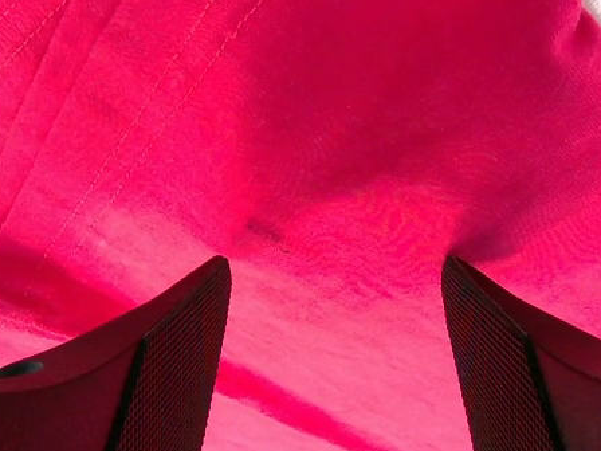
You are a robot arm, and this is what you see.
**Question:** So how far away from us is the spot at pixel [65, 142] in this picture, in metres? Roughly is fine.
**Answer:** 0.14 metres

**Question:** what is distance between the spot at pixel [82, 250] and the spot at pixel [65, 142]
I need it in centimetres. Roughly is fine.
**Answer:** 4 centimetres

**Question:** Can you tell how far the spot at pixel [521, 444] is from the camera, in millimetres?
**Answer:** 86 millimetres

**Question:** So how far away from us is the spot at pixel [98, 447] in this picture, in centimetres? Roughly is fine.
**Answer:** 7 centimetres

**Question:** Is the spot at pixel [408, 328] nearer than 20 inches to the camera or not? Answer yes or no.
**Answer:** yes

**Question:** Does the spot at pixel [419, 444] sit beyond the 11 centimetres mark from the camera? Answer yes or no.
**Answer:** yes

